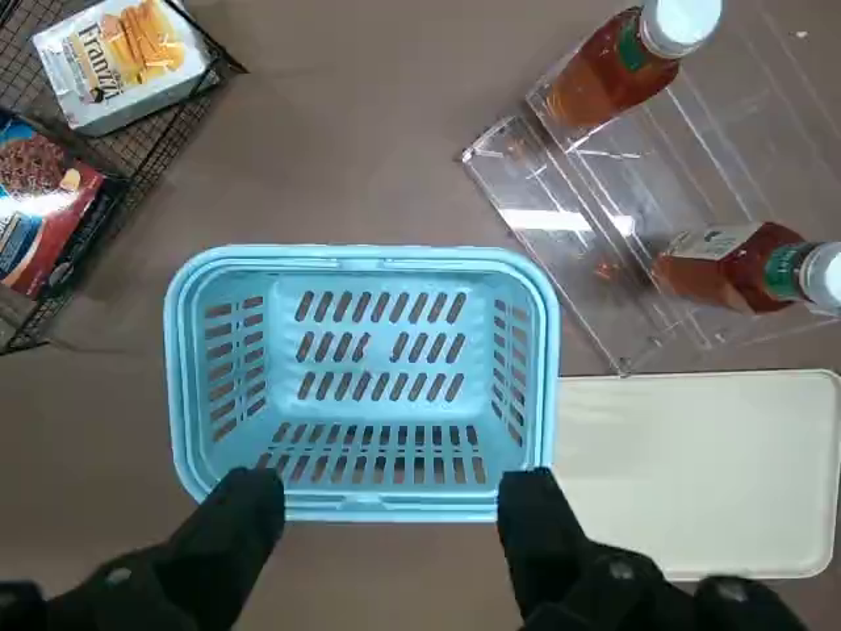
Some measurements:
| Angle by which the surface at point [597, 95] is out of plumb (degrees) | 3 |
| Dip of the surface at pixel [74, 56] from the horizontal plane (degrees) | 4 |
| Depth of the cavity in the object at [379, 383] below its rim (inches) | 7 |
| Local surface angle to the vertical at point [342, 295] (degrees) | 89 |
